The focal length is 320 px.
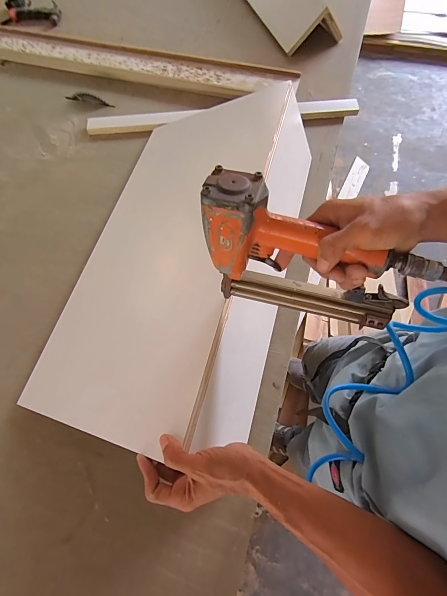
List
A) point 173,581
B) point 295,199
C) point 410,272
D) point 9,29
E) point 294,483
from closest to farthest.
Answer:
point 410,272 < point 294,483 < point 173,581 < point 295,199 < point 9,29

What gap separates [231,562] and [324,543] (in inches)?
9.14

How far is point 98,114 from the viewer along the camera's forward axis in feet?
2.906

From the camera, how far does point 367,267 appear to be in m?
0.323

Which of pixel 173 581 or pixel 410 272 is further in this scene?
pixel 173 581

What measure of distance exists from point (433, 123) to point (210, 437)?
2356 millimetres

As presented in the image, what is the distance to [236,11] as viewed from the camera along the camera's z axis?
105.7cm

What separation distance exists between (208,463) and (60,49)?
1.233m

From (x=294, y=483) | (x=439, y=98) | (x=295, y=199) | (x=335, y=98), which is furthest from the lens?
(x=439, y=98)

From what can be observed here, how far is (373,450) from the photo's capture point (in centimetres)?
37.1

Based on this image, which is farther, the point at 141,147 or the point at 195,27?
the point at 195,27

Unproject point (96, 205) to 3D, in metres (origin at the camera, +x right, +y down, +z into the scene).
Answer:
(-0.303, -0.220, 0.759)

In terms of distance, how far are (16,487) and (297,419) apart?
0.992 m

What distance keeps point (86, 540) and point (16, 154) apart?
2.951ft

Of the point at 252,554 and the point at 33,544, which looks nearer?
the point at 33,544

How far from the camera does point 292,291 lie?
0.402 m

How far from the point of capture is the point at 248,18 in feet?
3.417

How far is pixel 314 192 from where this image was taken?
0.795 meters

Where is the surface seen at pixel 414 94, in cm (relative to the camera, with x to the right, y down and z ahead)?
(122.7, -130.6, 208.4)

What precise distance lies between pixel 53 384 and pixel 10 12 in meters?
1.303

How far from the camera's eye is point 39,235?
0.750m

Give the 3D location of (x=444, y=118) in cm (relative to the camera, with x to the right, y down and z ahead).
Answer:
(135.4, -109.8, 199.1)

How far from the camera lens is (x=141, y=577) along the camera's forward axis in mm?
474
